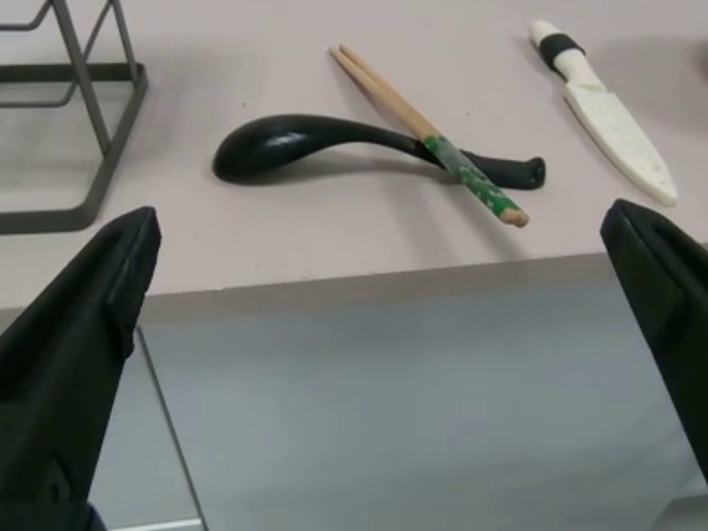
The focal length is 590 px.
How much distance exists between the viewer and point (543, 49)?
0.404 m

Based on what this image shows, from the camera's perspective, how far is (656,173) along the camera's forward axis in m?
0.292

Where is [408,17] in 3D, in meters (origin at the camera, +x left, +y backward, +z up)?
(-0.042, -0.466, 0.198)

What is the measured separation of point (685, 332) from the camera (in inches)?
4.00

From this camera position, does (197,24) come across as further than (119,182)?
Yes

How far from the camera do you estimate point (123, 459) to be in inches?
13.31

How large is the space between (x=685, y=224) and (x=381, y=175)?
5.68 inches

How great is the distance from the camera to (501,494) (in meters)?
0.452

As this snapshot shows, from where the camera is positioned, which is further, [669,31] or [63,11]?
[669,31]

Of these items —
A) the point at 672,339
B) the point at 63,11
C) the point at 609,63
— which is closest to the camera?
the point at 672,339

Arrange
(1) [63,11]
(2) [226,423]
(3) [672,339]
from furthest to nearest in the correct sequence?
(2) [226,423] > (1) [63,11] > (3) [672,339]

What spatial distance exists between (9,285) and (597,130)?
0.982 ft

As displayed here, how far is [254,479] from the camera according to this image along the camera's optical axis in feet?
1.235

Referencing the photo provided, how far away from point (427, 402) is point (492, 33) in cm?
28.1

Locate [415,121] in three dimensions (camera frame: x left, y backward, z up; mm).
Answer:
(-31, -300, 74)

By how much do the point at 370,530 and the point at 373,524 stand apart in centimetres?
1.0

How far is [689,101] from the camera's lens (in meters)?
0.364

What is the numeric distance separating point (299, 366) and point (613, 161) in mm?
196

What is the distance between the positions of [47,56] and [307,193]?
0.245 metres

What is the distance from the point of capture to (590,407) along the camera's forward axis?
1.243 ft

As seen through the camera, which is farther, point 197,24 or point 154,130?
point 197,24

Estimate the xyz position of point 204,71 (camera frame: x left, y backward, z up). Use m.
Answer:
(0.100, -0.386, 0.129)

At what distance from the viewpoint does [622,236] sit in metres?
0.122
